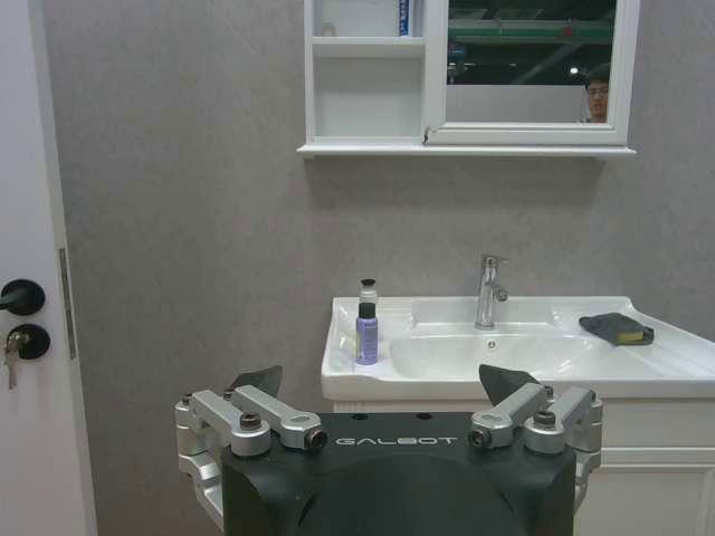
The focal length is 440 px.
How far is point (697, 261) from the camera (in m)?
1.198
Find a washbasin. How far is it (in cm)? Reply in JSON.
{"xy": [432, 348], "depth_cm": 107.7}
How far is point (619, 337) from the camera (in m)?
1.012
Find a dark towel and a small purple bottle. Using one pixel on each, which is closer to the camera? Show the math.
Dark towel: pixel (617, 328), depth ≈ 102.9 cm
Small purple bottle: pixel (365, 324), depth ≈ 87.0 cm
Compare the depths: 87.0 < 102.9
Closer: small purple bottle
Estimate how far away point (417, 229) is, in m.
1.168
